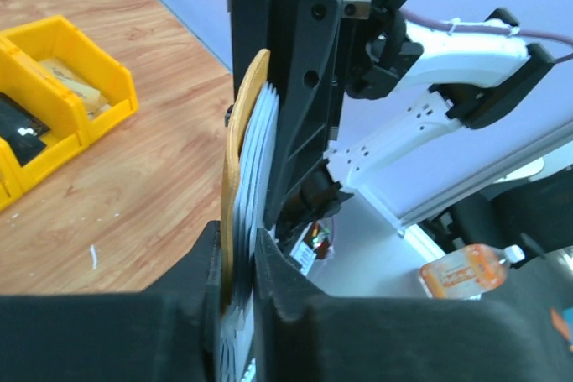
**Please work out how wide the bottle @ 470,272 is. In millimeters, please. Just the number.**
96

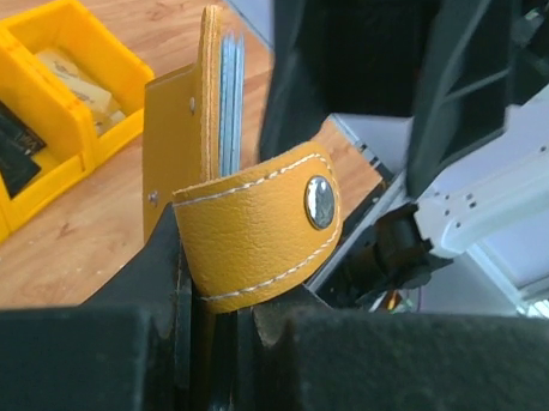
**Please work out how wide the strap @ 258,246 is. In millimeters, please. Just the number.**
20

